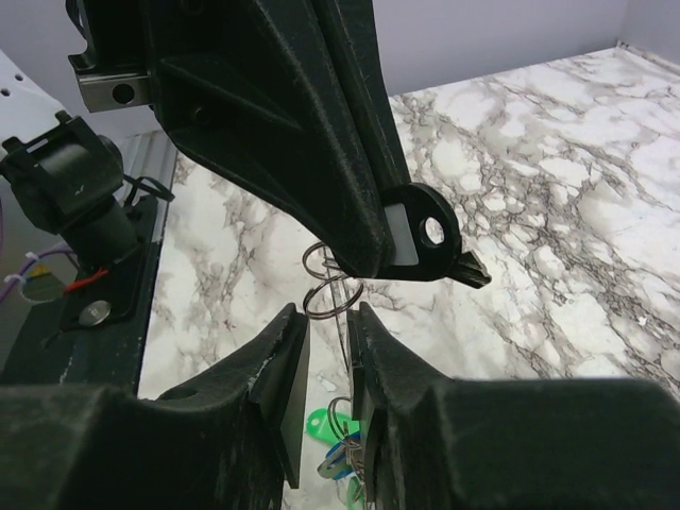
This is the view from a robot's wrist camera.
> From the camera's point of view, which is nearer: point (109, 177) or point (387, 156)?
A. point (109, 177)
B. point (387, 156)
B
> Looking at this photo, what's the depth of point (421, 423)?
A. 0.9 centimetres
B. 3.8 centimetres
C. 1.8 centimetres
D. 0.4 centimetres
B
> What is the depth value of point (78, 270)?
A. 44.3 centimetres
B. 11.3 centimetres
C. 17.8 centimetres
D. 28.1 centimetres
A
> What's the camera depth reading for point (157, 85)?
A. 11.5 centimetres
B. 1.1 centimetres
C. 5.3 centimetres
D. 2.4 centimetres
A
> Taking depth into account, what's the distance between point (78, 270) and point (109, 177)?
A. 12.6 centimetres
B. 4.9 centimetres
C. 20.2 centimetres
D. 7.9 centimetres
A
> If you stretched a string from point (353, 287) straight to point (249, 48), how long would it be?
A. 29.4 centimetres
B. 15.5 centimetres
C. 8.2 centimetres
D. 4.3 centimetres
A
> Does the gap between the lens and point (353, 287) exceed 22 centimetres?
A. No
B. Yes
B
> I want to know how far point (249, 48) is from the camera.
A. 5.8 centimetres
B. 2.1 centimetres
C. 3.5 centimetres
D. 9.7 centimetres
D
